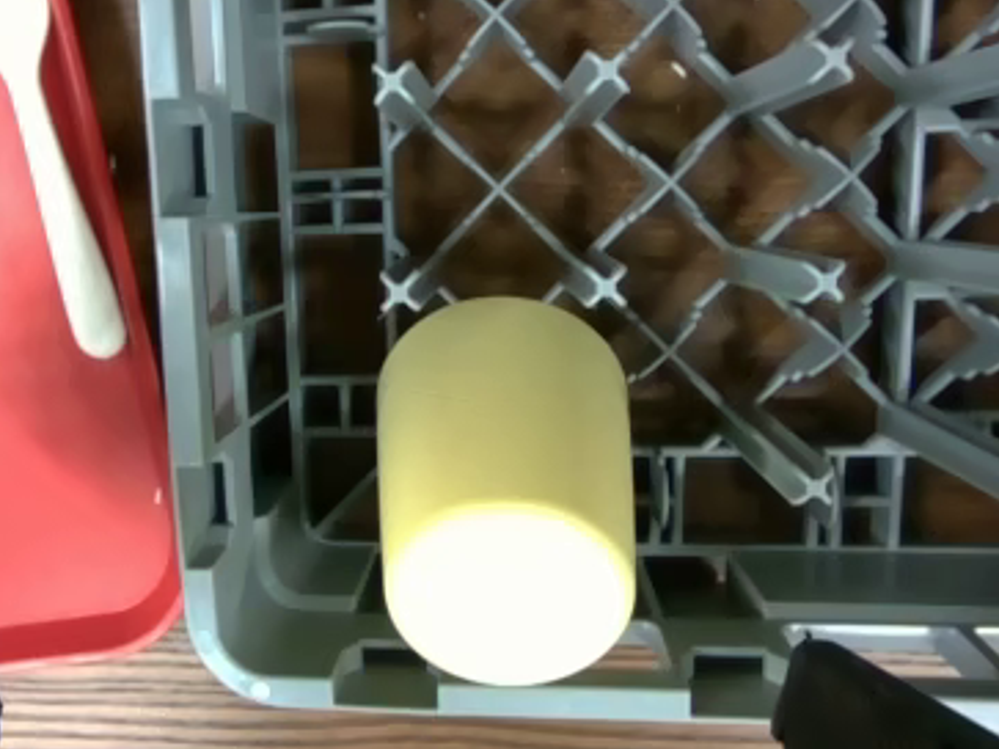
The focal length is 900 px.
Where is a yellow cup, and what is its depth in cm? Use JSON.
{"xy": [505, 491], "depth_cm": 19.4}
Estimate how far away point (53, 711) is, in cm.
37.4
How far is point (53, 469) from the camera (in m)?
0.351
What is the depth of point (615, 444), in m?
0.215
